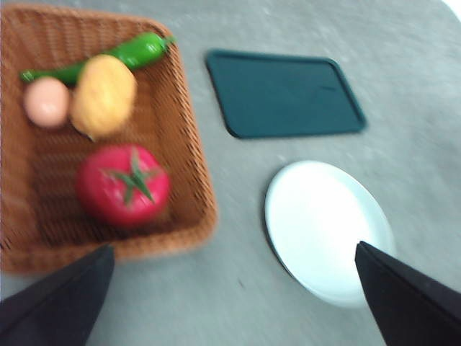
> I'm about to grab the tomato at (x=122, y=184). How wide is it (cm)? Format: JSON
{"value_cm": 8.0}
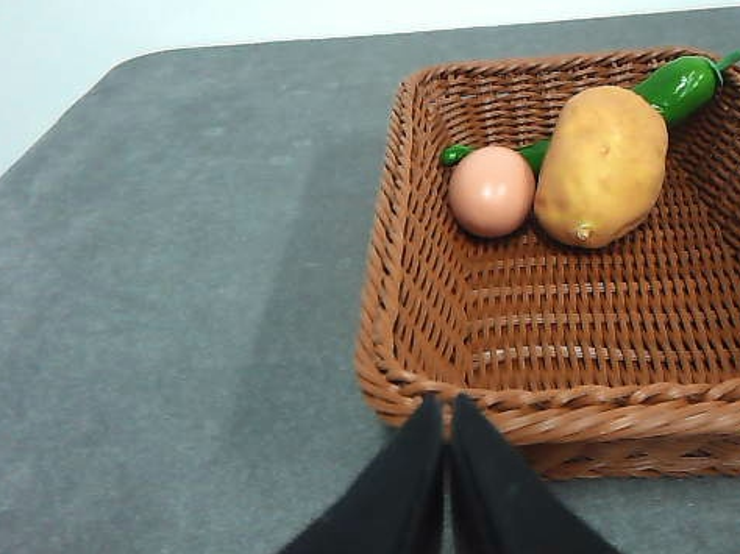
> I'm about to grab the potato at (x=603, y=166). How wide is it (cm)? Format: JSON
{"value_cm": 5.4}
